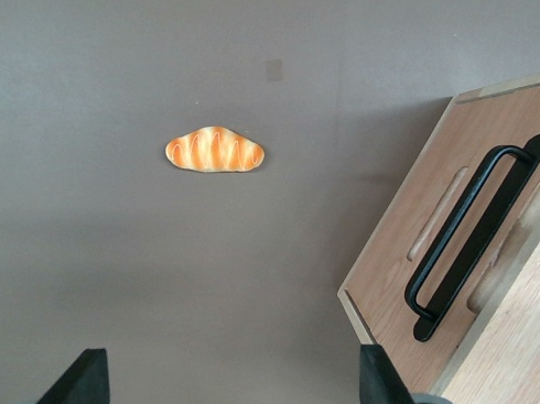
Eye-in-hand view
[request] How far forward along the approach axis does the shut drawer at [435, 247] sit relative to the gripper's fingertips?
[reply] 22.9 cm
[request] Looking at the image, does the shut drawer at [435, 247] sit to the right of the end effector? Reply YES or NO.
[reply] YES
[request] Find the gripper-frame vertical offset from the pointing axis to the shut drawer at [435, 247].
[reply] down by 3.3 cm
